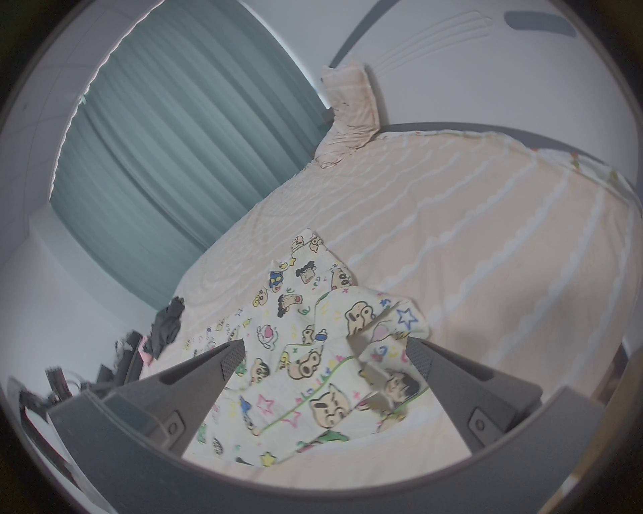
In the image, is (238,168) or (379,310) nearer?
(379,310)

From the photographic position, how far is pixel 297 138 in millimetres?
1315

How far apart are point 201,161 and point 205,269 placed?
0.990m

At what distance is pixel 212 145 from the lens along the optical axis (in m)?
1.134

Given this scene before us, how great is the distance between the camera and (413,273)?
0.207 meters

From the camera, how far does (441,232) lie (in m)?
0.218

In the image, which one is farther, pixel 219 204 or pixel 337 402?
pixel 219 204

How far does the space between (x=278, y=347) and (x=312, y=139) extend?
5.326 ft

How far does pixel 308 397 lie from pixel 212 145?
1.708 m

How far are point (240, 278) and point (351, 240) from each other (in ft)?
1.218

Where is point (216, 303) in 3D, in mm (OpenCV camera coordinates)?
(-337, 148, 497)

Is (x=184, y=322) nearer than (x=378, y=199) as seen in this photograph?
No

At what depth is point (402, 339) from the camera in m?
0.161

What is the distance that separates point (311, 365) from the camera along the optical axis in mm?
166

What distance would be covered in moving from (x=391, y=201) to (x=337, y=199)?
0.178m

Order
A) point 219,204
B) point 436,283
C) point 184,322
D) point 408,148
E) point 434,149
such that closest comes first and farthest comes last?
point 436,283 → point 434,149 → point 408,148 → point 184,322 → point 219,204

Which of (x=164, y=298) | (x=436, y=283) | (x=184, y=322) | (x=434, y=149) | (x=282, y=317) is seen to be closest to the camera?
(x=436, y=283)

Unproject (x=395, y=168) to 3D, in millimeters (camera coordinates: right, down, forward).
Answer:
(199, -241, 415)

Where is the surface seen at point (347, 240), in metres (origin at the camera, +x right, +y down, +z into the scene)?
(0.050, -0.032, 0.331)

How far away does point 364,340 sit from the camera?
0.185 metres

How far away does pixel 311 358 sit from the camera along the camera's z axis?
170 millimetres

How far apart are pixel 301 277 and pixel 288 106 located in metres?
1.526

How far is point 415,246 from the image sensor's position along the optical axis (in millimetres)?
231
